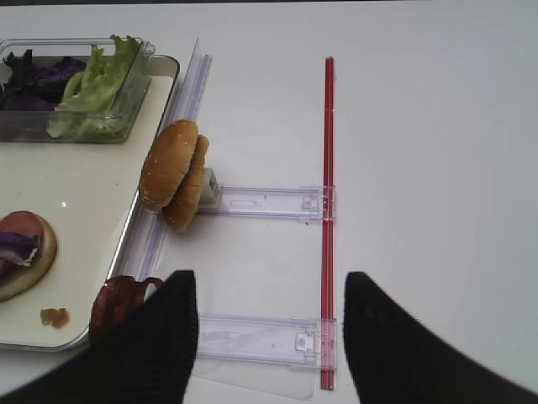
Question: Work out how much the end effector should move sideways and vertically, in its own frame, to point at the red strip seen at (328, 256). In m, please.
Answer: Right by 0.048 m, down by 0.105 m

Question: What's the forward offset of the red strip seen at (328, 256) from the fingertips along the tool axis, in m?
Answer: 0.185 m

